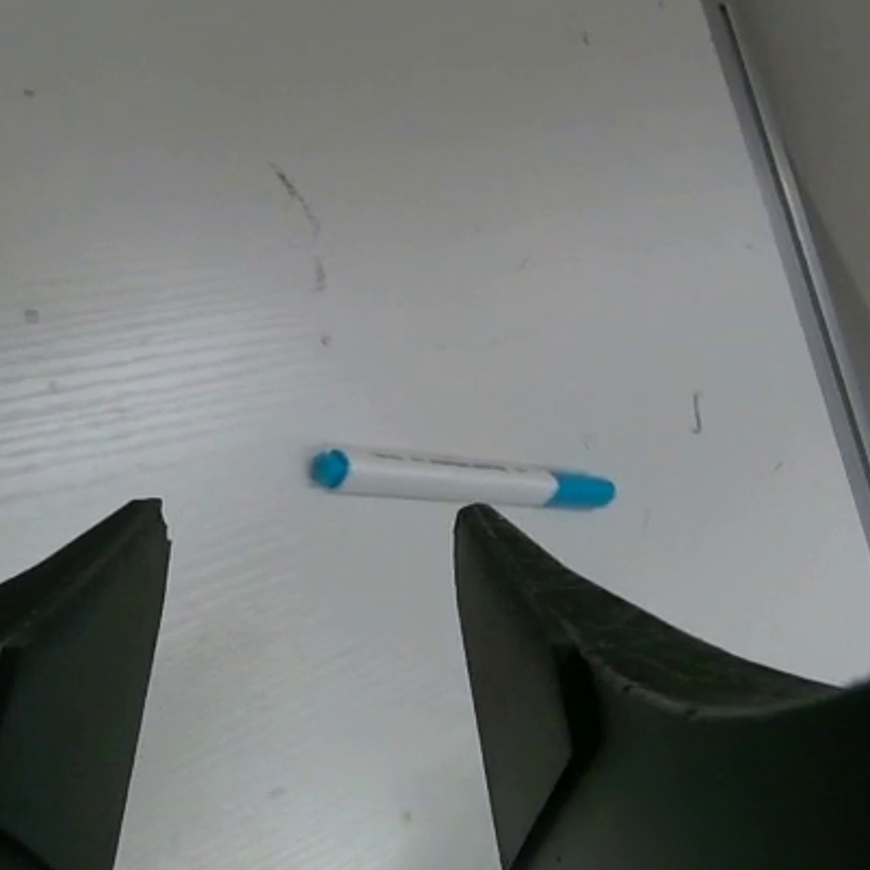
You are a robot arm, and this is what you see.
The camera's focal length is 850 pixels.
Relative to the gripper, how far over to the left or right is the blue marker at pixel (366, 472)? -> Right: 1.4 cm.
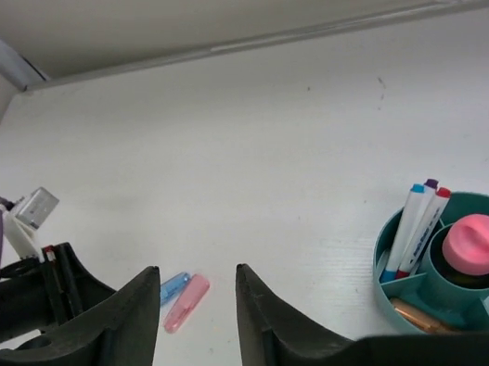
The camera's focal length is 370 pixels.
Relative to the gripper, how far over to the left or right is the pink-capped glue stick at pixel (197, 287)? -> Left: 1.2 cm.
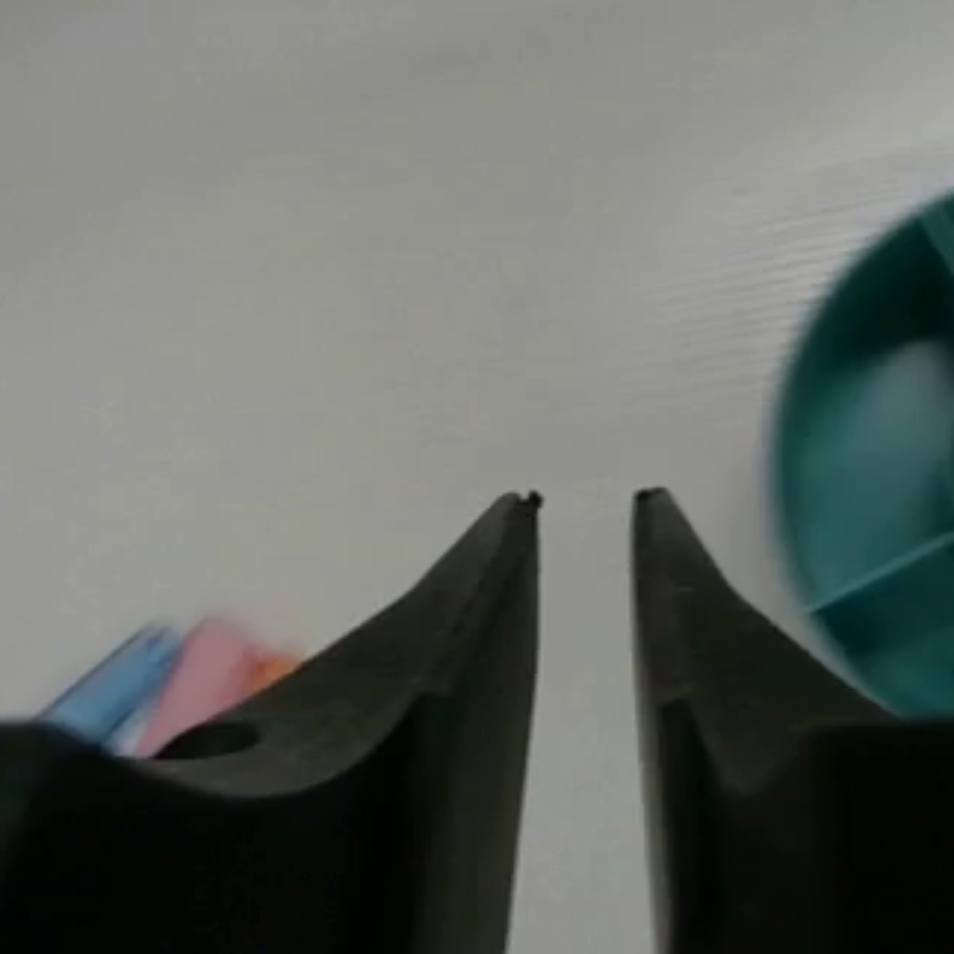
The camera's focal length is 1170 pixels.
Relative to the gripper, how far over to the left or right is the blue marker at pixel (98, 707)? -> Left: 17.9 cm.
